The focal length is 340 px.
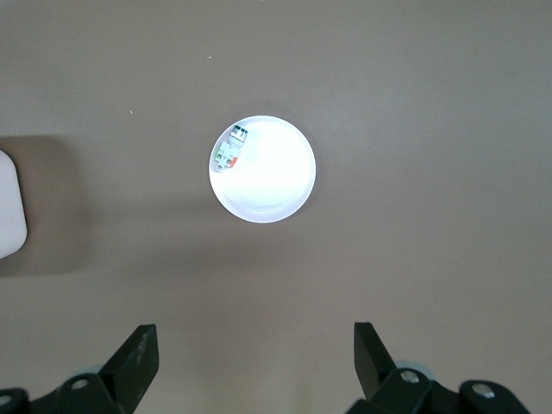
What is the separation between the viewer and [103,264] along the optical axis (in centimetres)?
62.4

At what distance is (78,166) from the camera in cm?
59.8

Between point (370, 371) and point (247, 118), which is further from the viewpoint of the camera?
point (247, 118)

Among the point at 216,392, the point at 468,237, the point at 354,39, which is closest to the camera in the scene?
the point at 354,39

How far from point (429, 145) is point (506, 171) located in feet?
0.481

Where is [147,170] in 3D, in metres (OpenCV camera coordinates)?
(-0.235, -0.068, 0.597)

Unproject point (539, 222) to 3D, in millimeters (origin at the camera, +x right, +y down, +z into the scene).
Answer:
(475, 25, 600)

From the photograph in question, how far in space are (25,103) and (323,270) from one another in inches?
24.05

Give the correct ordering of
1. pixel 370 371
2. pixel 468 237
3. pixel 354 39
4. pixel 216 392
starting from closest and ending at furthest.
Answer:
1. pixel 370 371
2. pixel 354 39
3. pixel 468 237
4. pixel 216 392

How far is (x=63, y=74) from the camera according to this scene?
1.888 ft

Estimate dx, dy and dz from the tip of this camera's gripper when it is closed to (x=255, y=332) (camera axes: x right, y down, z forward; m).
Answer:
(-0.032, 0.179, 0.475)

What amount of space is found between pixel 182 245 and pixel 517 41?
2.229 feet

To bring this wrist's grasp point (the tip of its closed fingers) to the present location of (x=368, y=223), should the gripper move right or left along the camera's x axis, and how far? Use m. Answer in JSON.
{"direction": "right", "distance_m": 0.175}

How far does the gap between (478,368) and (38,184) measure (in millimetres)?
902

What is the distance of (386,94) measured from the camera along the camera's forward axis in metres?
0.572

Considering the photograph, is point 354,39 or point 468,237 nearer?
point 354,39

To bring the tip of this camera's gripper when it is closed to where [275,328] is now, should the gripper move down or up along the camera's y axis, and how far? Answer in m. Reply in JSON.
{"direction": "down", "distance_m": 0.169}

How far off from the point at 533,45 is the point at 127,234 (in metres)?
0.780

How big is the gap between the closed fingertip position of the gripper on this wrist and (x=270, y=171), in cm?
44.5

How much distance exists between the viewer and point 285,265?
619 mm

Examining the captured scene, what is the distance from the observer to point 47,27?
0.564 metres

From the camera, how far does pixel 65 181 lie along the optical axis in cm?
60.2

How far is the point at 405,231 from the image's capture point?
60.6cm

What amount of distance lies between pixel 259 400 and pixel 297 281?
0.260 m

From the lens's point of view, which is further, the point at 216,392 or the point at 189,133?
the point at 216,392

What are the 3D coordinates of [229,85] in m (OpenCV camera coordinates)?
(-0.083, -0.211, 0.574)

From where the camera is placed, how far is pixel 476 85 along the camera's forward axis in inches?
22.36
